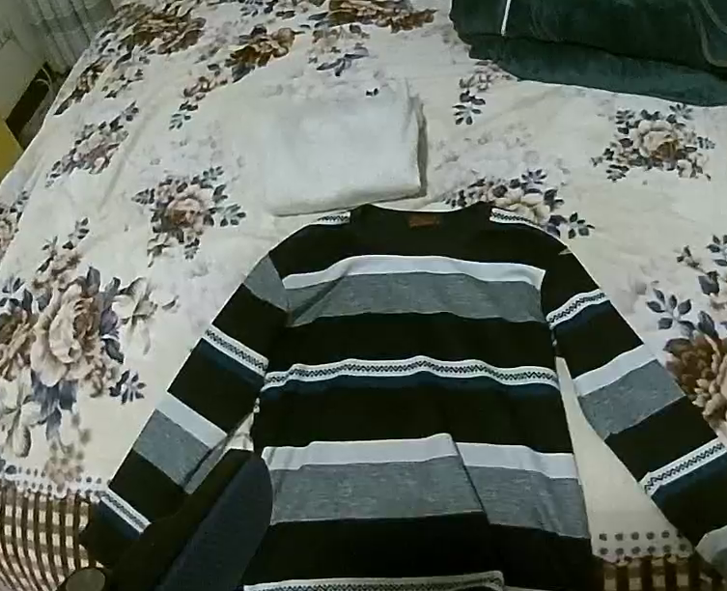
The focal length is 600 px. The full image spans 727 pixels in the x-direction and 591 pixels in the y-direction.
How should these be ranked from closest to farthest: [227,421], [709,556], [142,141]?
[709,556] < [227,421] < [142,141]

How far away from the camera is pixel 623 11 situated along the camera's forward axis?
0.871 m

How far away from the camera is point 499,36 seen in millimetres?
983

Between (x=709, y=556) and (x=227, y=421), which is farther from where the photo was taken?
(x=227, y=421)

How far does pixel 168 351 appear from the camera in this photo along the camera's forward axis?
0.824 metres

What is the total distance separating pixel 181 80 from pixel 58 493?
2.700 feet

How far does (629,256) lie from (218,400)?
0.598 metres

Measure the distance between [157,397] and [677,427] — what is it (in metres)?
0.678

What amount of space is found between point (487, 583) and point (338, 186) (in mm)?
585

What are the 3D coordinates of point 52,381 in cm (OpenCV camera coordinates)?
(-50.1, 13.3, 83.9)

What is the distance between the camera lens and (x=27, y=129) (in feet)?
6.861

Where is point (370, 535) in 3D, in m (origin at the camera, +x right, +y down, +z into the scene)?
(-0.004, 0.268, 0.634)

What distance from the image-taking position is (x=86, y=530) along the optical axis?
2.304ft

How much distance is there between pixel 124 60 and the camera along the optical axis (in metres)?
1.260

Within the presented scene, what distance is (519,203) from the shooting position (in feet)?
2.793

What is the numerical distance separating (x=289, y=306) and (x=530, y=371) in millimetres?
337

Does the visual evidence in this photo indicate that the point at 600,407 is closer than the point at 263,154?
Yes

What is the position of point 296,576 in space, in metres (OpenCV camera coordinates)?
(-0.092, 0.314, 0.624)

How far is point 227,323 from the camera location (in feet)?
2.701

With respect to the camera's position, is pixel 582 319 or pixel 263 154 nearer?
pixel 582 319

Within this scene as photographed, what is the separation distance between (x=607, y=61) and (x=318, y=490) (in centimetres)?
83.3

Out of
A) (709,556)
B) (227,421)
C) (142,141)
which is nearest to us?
(709,556)

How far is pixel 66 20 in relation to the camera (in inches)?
74.99
